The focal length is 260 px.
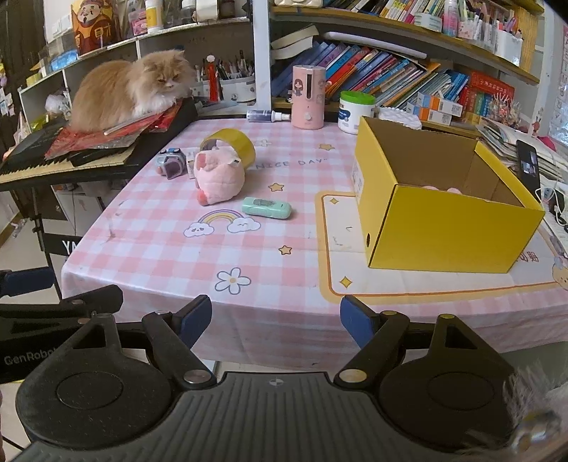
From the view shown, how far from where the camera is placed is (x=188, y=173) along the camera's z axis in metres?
0.45

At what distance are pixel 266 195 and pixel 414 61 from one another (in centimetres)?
63.7

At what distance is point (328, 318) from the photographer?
258 mm

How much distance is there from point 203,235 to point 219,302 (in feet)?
0.35

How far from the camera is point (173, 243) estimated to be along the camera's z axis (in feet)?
1.09

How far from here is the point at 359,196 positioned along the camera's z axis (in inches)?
14.57

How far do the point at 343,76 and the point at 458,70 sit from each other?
427mm

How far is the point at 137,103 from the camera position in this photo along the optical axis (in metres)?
0.56

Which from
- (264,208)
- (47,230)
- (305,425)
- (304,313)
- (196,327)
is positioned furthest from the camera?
(47,230)

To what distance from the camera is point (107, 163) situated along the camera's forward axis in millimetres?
505

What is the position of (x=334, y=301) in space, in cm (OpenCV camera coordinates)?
(6.3, 6.8, 26.7)

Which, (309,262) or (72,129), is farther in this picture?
(72,129)

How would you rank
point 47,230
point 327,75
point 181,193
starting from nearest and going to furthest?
1. point 181,193
2. point 327,75
3. point 47,230

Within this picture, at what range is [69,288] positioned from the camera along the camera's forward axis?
30.9cm

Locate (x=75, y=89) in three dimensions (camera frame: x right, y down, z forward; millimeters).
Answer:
(-790, -580, 710)

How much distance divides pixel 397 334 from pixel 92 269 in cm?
35.8

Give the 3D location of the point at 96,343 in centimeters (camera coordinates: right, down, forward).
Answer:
(-5.9, 3.6, 6.8)

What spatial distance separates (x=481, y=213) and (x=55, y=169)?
0.89 m

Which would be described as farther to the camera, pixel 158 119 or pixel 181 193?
pixel 158 119

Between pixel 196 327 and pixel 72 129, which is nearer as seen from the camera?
pixel 196 327

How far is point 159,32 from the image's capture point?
576mm

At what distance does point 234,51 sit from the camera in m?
0.77

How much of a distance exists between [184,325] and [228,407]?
0.06 m
